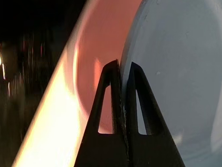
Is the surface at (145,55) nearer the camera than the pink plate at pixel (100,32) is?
Yep.
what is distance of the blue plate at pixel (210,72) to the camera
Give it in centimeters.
16.8 cm or so.
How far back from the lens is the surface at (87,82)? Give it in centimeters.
Its depth is about 17.9 cm.
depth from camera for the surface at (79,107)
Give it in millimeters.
185 mm.
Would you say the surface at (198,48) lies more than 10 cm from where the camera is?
Yep.
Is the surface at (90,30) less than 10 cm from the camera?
Nope.
